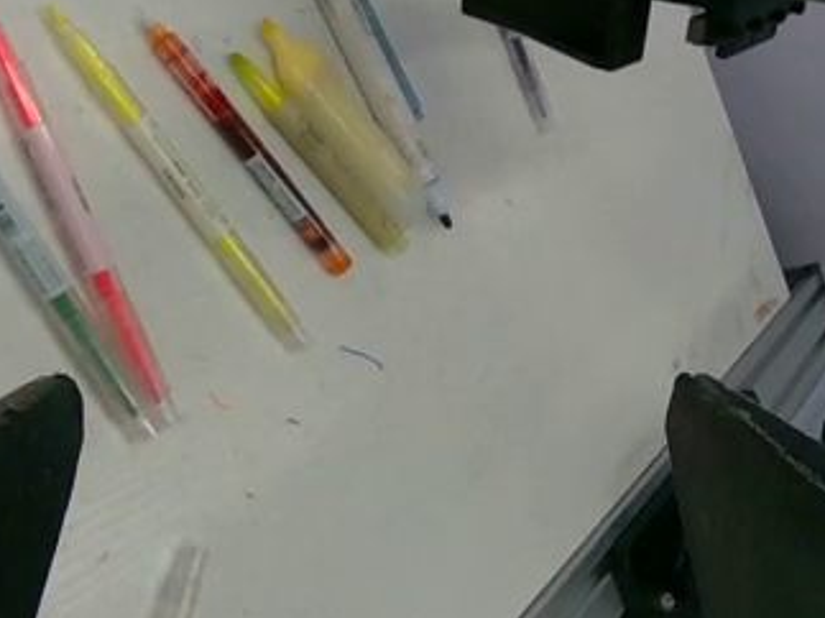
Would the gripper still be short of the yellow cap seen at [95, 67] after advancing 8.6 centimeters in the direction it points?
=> yes
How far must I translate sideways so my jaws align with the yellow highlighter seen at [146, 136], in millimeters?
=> 89 millimeters to the left
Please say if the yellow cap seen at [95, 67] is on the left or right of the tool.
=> left
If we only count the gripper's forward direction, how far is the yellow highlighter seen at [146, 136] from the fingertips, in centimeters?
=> 16.3 centimeters
